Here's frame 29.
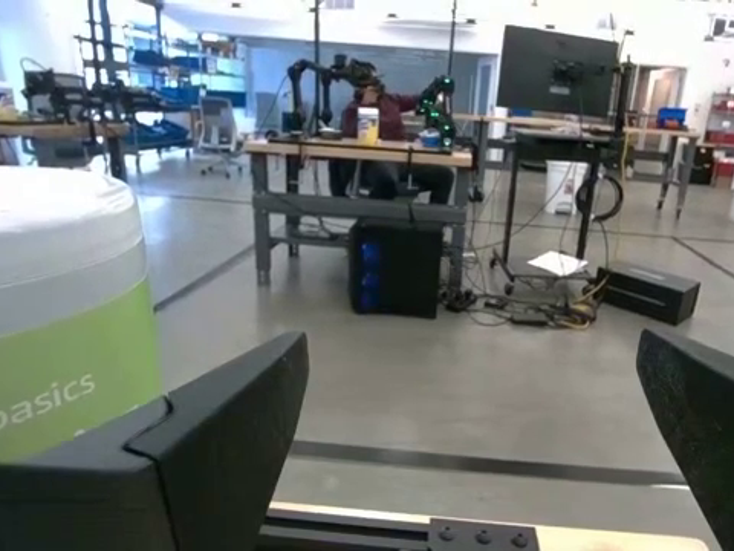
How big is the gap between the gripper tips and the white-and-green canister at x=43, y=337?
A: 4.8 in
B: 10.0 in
A
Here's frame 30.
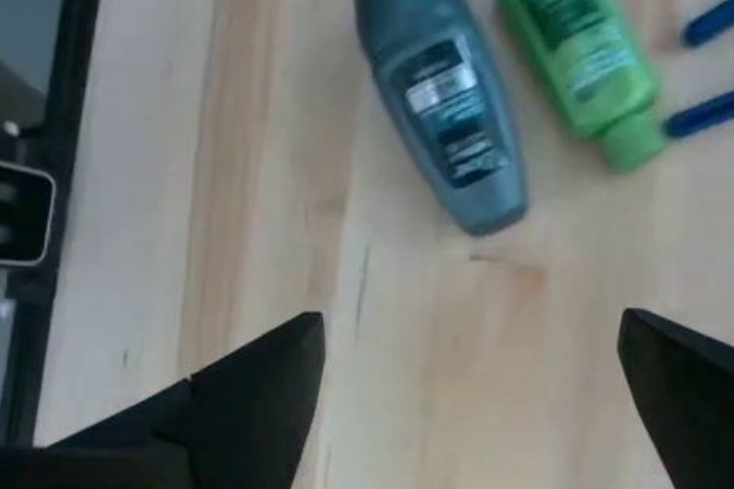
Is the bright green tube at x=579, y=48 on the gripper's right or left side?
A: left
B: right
B
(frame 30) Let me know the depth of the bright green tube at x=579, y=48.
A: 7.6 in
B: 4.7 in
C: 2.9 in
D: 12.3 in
A
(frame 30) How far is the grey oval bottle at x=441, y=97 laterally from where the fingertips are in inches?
0.3 in to the left
